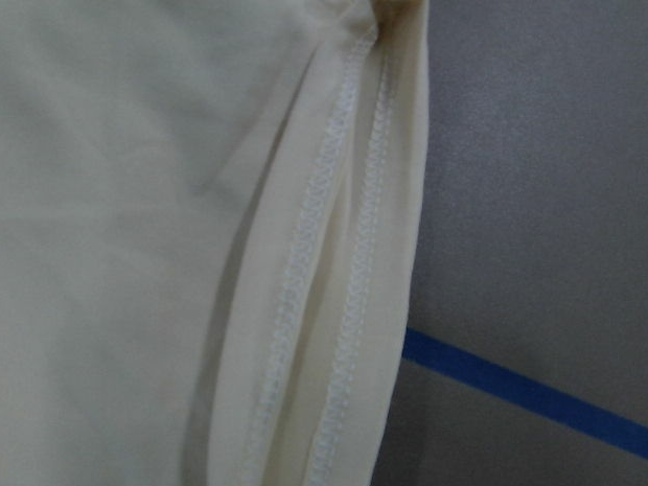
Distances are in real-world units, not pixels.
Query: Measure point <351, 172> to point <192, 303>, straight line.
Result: 6.6 centimetres
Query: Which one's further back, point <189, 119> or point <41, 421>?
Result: Point <189, 119>
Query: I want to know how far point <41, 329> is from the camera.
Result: 14.3 centimetres
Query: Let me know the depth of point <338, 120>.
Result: 16.0 centimetres
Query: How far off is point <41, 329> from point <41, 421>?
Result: 2.6 centimetres
